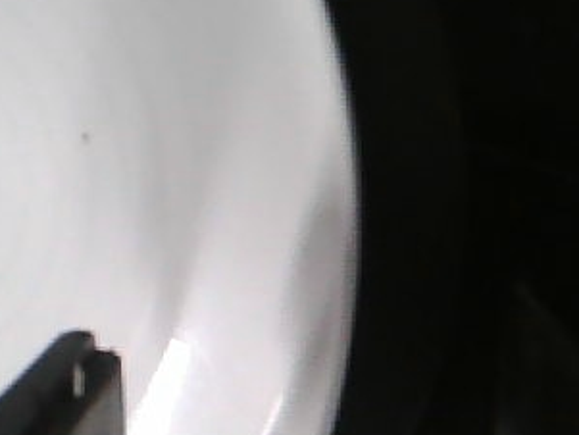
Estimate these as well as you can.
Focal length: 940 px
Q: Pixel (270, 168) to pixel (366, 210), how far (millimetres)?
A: Straight line: 16 mm.
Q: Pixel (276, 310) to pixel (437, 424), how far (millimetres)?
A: Straight line: 28 mm.
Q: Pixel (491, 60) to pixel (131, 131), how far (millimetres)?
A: Straight line: 58 mm.
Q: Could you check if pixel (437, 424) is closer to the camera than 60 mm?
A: no
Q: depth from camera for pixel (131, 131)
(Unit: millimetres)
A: I'd estimate 150 mm.
